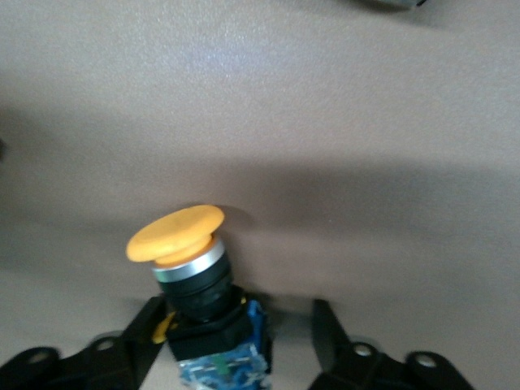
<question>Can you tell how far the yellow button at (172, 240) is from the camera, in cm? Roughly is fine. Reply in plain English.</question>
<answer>I'd say 11 cm.</answer>
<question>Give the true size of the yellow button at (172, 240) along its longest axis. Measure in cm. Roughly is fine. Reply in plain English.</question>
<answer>Somewhere around 4 cm.</answer>
